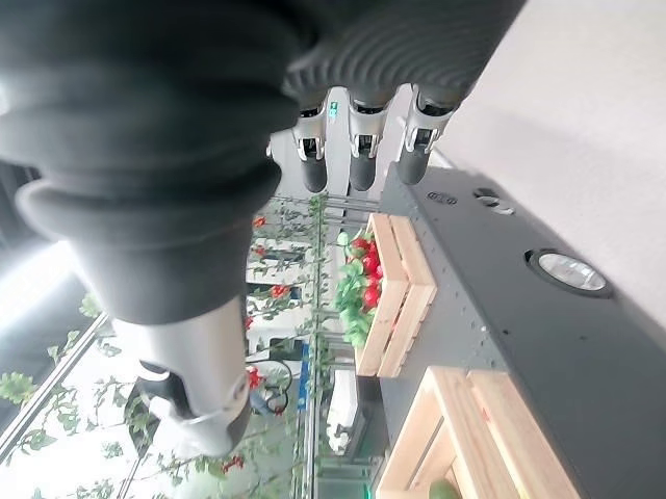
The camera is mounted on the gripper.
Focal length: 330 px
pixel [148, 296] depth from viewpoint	6.1 cm.
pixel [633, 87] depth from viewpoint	77.1 cm.
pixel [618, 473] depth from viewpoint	38.3 cm.
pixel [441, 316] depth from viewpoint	75.9 cm.
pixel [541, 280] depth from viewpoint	73.1 cm.
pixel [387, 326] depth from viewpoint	91.0 cm.
